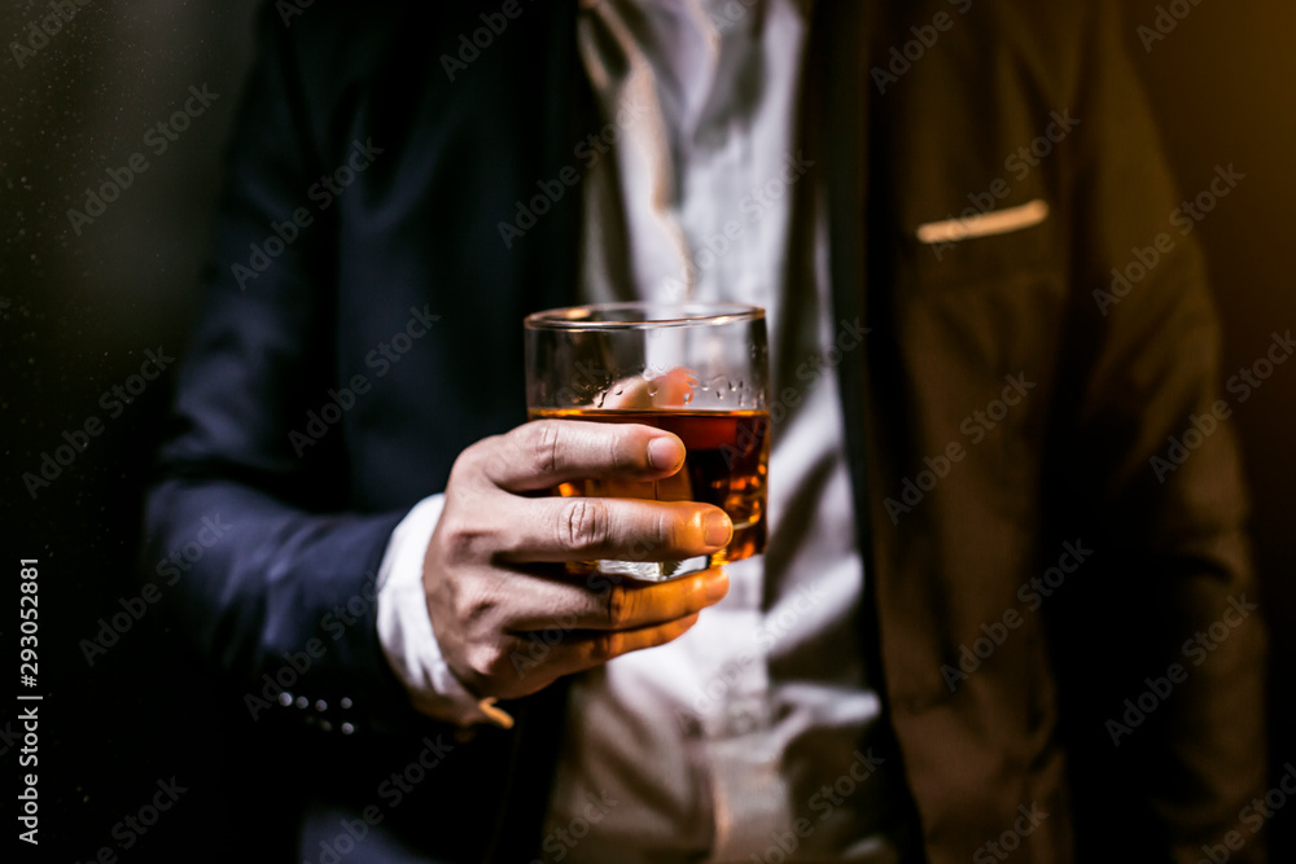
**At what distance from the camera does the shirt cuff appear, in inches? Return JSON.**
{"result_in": 18.1}

